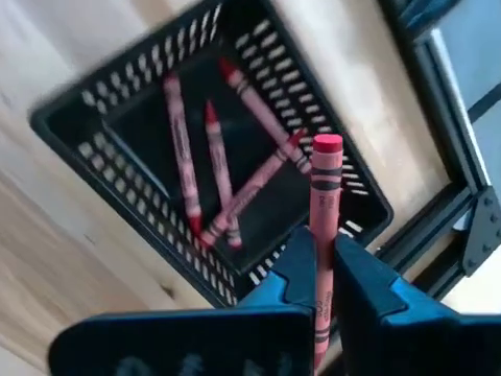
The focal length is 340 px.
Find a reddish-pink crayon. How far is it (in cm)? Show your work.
Location: (172, 85)
Endpoints: (170, 75), (196, 233)
Size in pixels = √((196 − 170)² + (233 − 75)²) = 160 px
Actual size ≈ 9.2 cm
Distance from the camera = focal length × actual size / size in pixels = 340 × 9.2 / 160 = 19.5 cm
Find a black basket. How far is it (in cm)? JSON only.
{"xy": [102, 123], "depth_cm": 18.1}
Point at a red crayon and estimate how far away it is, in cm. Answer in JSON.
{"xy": [216, 146], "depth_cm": 20.4}
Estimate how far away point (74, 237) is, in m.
0.187
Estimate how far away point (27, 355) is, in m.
0.189
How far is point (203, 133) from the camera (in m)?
0.201
